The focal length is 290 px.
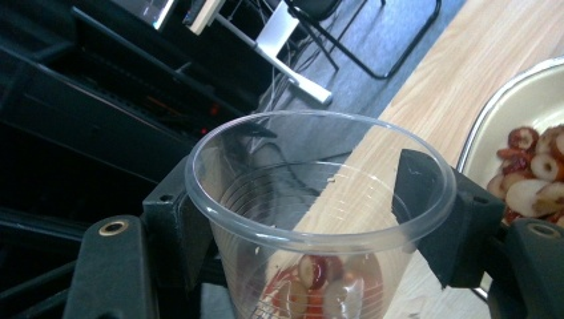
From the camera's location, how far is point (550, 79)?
159mm

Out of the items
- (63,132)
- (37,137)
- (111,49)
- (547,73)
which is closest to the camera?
(547,73)

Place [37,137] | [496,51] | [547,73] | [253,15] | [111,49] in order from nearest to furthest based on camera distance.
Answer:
[547,73] → [496,51] → [37,137] → [111,49] → [253,15]

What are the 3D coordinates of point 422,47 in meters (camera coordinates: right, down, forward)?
(0.593, -0.478, 1.215)

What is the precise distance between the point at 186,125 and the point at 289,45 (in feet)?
2.910

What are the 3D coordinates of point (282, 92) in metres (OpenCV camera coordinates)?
(0.004, -0.467, 1.997)

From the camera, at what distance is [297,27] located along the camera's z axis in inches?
77.08

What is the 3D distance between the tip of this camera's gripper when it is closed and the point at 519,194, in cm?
11.4

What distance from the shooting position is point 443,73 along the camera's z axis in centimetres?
36.2

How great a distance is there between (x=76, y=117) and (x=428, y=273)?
48.13 inches

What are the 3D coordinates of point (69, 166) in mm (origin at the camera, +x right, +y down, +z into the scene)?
(-739, 24, 997)

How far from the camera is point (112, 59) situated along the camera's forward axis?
5.107ft

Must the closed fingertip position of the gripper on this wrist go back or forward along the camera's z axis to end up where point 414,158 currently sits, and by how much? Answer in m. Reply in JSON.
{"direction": "back", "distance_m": 0.018}

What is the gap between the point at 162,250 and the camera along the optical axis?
7.6cm

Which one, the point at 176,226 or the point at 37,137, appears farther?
the point at 37,137

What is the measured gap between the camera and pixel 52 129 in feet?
3.491

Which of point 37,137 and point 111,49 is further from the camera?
point 111,49

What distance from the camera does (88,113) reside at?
1.057 meters

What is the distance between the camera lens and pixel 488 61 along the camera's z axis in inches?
12.70

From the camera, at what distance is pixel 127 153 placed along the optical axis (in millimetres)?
1166

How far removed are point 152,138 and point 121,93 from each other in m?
0.728

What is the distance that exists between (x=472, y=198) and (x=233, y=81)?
2.059 metres

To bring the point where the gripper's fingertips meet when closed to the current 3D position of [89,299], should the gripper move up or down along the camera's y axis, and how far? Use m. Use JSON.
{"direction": "down", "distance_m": 0.017}

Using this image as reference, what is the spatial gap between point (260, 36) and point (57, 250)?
136.2cm

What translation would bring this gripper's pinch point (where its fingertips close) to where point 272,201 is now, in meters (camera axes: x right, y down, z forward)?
(-0.015, 0.013, 0.032)

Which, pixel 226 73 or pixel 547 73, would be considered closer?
pixel 547 73

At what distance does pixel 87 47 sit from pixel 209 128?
2.592ft
